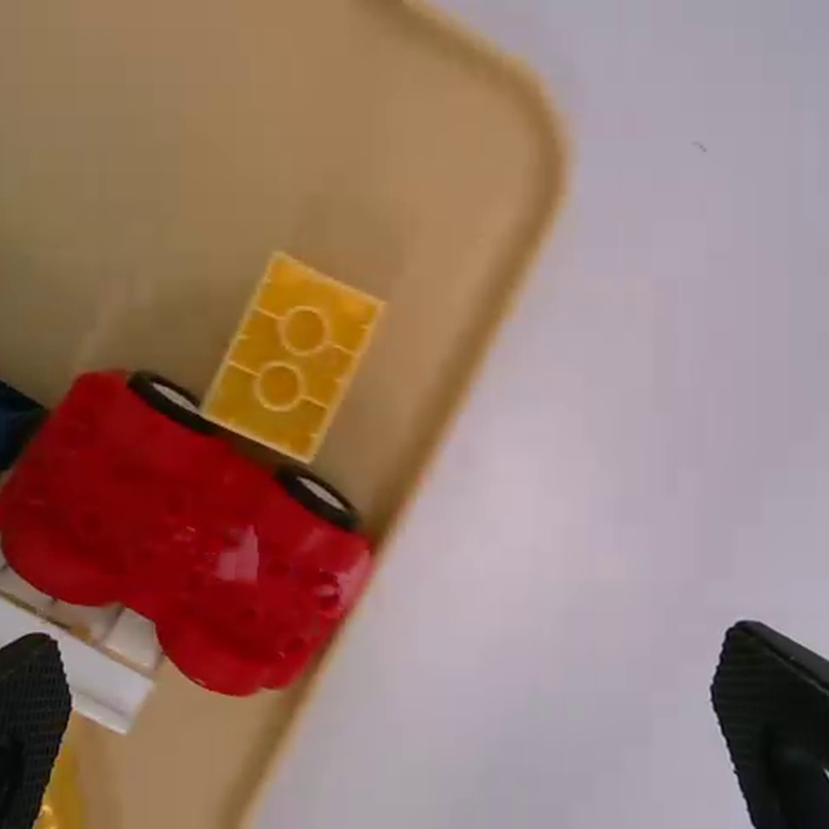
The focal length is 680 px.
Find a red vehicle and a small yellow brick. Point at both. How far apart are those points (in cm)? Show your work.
Red vehicle: pixel (177, 536), depth: about 17.8 cm
Small yellow brick: pixel (292, 358), depth: about 18.1 cm
Offset in the image plane: about 5.6 cm
Depth offset = 18.1 - 17.8 = 0.3 cm
Total distance = sqrt(offset in the image plane^2 + depth offset^2) = sqrt(5.6^2 + 0.3^2) = 5.6 cm
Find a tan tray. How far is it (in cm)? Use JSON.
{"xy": [446, 171], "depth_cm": 19.9}
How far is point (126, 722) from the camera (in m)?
0.17
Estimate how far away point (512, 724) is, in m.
0.23
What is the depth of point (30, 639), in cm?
8.8
